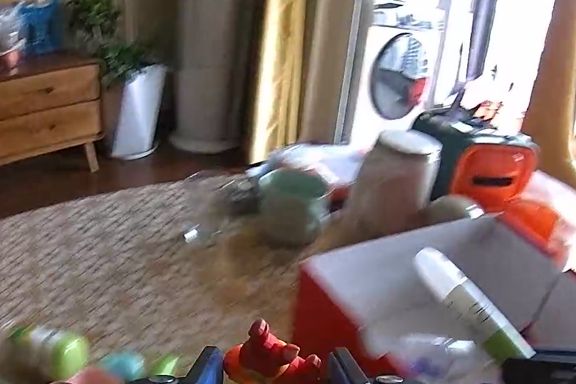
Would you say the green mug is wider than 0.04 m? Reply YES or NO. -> YES
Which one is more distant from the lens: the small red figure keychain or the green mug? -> green mug
